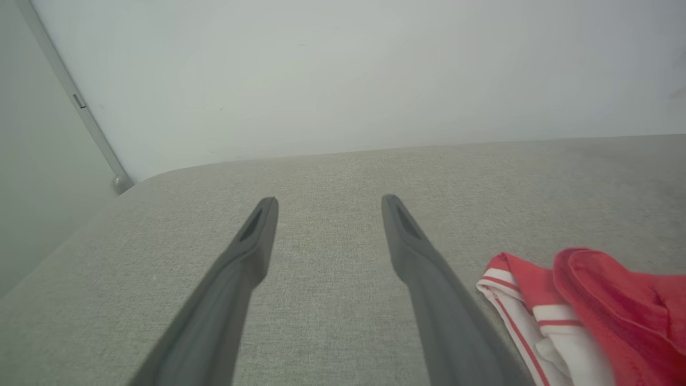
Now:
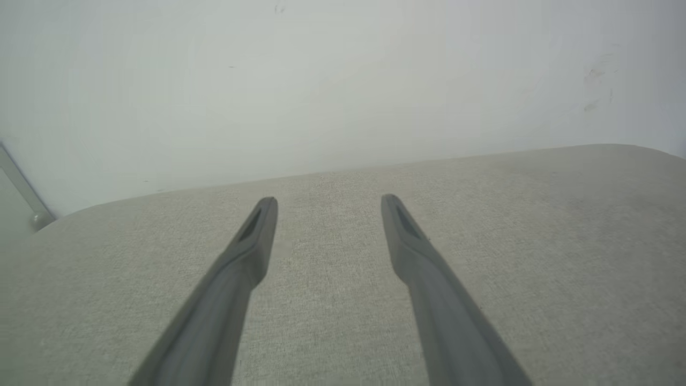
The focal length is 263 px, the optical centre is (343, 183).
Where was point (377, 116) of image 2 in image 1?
[439, 94]
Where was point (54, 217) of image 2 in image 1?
[132, 182]
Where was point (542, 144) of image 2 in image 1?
[618, 131]
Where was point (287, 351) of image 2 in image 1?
[379, 301]
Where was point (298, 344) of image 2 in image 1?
[388, 296]
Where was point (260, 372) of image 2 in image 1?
[356, 315]
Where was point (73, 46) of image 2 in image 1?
[156, 22]
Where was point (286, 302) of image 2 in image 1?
[372, 259]
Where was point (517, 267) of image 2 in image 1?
[607, 246]
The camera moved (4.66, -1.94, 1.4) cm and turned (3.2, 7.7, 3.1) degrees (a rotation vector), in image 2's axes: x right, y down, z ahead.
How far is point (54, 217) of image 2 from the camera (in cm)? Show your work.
In image 1: (132, 182)
Lens distortion: too large to triangulate
Depth: about 66.3 cm
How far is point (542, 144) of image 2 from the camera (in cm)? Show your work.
In image 1: (618, 131)
Lens distortion: too large to triangulate
Depth: about 69.4 cm
